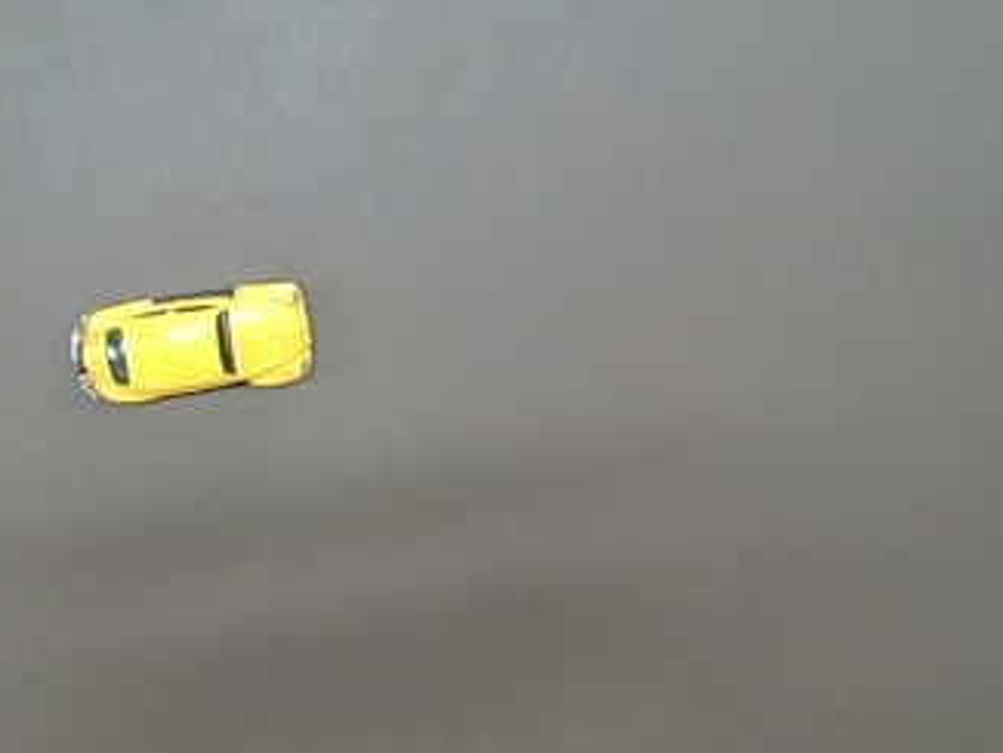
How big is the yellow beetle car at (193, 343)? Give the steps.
True size ≈ 11.1 cm
Opposite edges: (72, 358), (311, 329)
Size in pixels = √((311 − 72)² + (358 − 329)²) = 241 px
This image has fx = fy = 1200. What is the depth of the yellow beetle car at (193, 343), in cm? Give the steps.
Distance = focal length × true size ÷ size in pixels = 1200 × 11.1 ÷ 241 = 55.3 cm
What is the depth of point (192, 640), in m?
0.596
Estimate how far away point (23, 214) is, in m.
0.558
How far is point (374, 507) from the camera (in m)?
0.585
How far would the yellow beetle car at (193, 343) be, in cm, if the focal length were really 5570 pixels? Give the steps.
Distance = focal length × true size ÷ size in pixels = 5570 × 11.1 ÷ 241 = 256.5 cm
